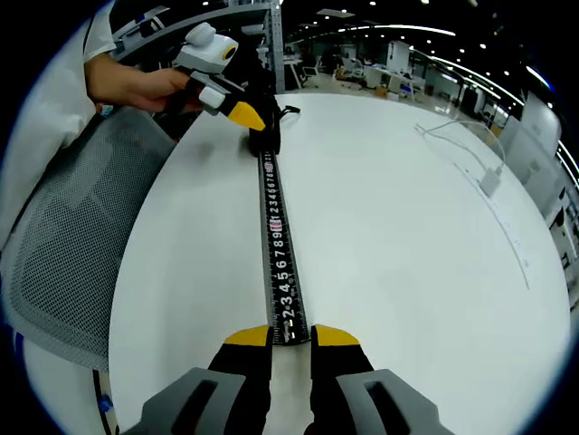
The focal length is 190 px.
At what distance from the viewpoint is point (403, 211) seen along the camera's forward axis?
18.6 centimetres

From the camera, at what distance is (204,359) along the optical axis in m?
0.112

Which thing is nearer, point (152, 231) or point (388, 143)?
point (152, 231)

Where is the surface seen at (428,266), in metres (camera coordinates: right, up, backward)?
(0.131, -0.035, -0.148)

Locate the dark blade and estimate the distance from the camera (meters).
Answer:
[276,245], 0.164 meters

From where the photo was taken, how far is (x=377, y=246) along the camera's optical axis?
16.4 centimetres

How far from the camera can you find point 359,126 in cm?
30.6

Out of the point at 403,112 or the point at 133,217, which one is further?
the point at 403,112

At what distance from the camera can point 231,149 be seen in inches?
11.19

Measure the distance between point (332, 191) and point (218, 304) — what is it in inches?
6.29

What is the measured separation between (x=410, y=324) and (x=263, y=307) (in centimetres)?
12.0

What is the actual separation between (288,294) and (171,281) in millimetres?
111

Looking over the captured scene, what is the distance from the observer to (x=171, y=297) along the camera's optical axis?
14.1cm

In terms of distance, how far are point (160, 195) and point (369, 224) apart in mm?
271

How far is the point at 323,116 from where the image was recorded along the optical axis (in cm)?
33.6

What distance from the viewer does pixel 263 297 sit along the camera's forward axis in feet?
0.468

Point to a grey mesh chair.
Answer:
(64, 226)

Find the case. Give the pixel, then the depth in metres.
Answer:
(266, 137), 0.248 metres

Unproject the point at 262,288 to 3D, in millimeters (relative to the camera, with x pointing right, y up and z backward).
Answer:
(-23, -46, -147)

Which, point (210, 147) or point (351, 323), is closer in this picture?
point (351, 323)
